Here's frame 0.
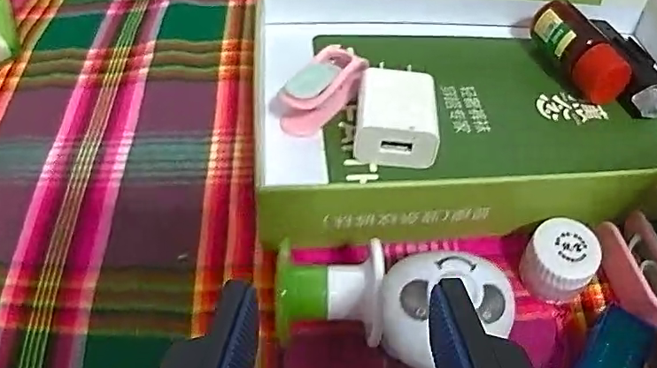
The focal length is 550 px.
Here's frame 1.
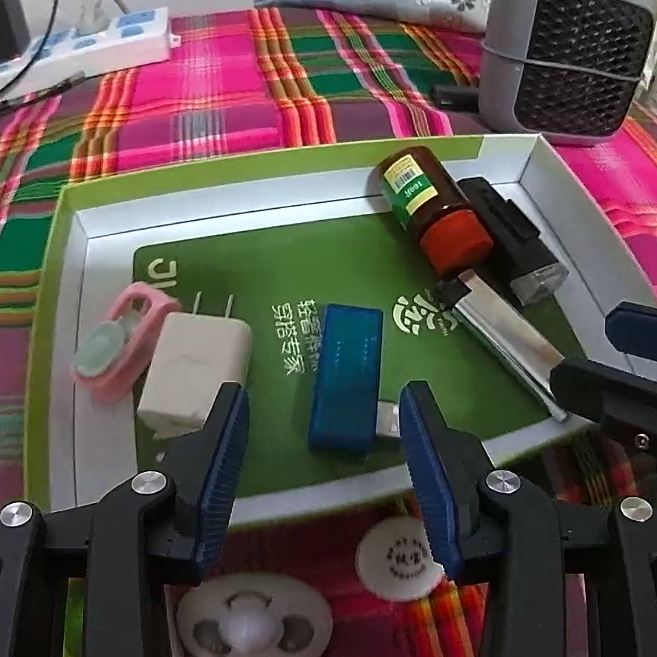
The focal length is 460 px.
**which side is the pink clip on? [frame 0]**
Right

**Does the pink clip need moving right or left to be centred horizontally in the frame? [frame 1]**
Right

